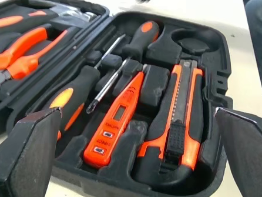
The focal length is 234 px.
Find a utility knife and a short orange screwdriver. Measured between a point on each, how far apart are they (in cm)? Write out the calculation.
Utility knife: pixel (179, 120), depth ~ 17.4 cm
Short orange screwdriver: pixel (112, 126), depth ~ 16.6 cm
Gap in the image plane ~ 5.0 cm
Depth gap = 17.4 - 16.6 = 0.8 cm
Straight-line distance = sqrt(gap in the image plane**2 + depth gap**2) = sqrt(5.0**2 + 0.8**2) = 5.1 cm
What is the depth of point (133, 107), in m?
0.185
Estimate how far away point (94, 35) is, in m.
0.252
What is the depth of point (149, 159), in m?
0.150
